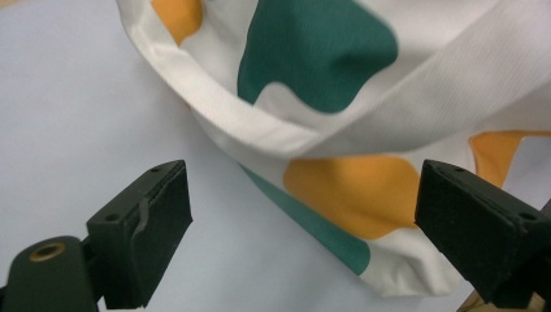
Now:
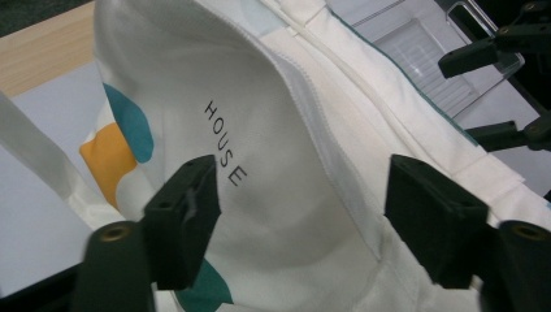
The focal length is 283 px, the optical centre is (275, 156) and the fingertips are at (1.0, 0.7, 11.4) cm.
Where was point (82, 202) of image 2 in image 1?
[146, 39]
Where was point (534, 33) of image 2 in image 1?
out of view
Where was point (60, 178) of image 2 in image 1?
[124, 6]
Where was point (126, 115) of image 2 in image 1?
out of view
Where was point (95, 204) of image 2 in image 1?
[161, 44]
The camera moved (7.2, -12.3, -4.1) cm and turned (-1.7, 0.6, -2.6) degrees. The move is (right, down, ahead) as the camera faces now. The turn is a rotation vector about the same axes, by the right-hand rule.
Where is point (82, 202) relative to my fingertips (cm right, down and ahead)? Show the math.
Match in image 1: (146, 39)
Lens distortion: small
Without the rotation = (146, 39) rotated by (1.7, -0.6, 2.6) degrees = (146, 23)
Disparity in y = 23 - 202 = -179 px
Pixels from centre = 23 - 156 = -133 px
Depth = (focal length * move down - pixels from centre * move ahead) / disparity = (283 * (-12.3) - (-133) * (-4.1)) / (-179) = (-3480.9 - 545.3) / (-179) = -4026.2 / (-179) = 22.5 cm
Right of the camera ~ -15.5 cm
Down from the camera ~ 3.7 cm
Offset = (right, down, depth) - fingertips = (-15.5, 3.7, 22.5) - (1.0, 0.7, 11.4) = (-16.5, 3.0, 11.1) cm
Is that point where the fingertips would close? no
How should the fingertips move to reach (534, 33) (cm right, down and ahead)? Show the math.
Match in image 1: out of view, so can't triangulate
Estimated depth ~ 21.5 cm
Right of the camera = (x - centre x) * depth / focal length = (534 - 275) * 21.5 / 283 = 19.7 cm
Down from the camera = (y - centre y) * depth / focal length = (33 - 156) * 21.5 / 283 = -9.3 cm
Offset = (right, down, depth) - fingertips = (19.7, -9.3, 21.5) - (1.0, 0.7, 11.4) = (18.7, -10.0, 10.1) cm
Is that point where the fingertips would close? no
